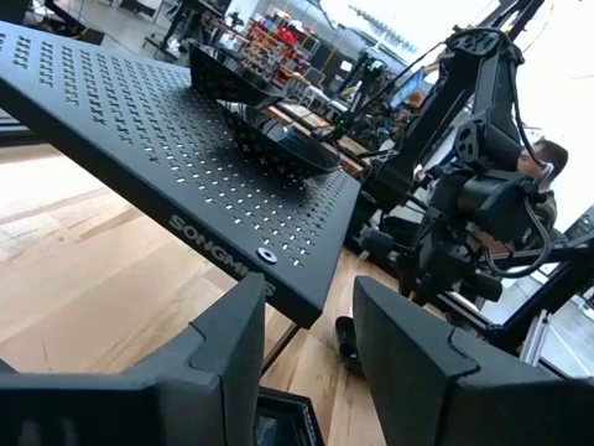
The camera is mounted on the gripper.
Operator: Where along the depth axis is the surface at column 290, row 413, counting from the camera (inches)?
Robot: About 12.2 inches from the camera.
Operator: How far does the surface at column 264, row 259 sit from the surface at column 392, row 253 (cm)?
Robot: My estimate is 42.1 centimeters.
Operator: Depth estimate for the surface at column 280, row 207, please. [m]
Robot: It's about 0.220 meters away.
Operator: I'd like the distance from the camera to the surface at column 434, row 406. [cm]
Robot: The surface at column 434, row 406 sits about 6.5 centimeters away.
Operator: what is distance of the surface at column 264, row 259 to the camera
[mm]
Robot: The depth is 159 millimeters.
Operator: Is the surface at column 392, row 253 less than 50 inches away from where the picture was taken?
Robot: Yes
